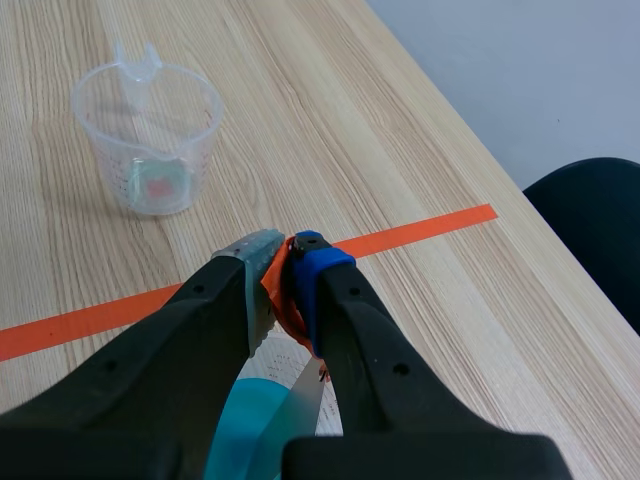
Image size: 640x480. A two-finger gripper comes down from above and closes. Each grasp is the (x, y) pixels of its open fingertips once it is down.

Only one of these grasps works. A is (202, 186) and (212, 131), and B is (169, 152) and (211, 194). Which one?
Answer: B

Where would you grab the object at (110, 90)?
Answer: [[168, 147], [245, 167]]

